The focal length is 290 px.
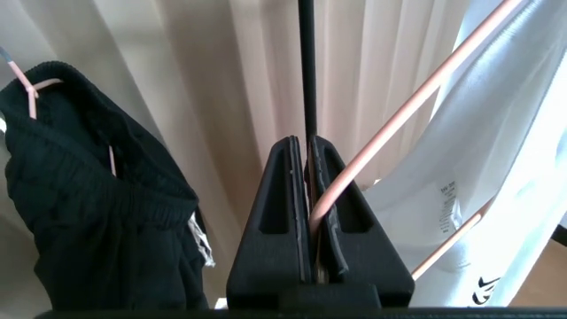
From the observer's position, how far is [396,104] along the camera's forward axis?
98.8 centimetres

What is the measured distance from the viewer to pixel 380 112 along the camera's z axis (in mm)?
963

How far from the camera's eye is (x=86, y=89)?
0.980ft

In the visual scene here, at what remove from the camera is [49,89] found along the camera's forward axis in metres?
0.278

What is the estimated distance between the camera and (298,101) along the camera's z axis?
76.3cm

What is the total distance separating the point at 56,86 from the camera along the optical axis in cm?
28.2

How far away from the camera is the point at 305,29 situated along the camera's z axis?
0.424 m

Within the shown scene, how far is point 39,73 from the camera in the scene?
0.261m

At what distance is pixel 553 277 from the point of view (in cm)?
110.8
